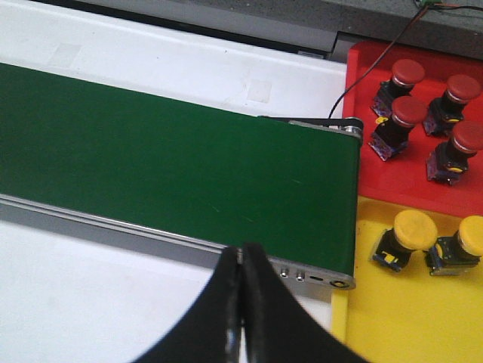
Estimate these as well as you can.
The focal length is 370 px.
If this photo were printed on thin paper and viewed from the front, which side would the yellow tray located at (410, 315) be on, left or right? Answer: Right.
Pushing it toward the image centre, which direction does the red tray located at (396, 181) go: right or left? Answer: Left.
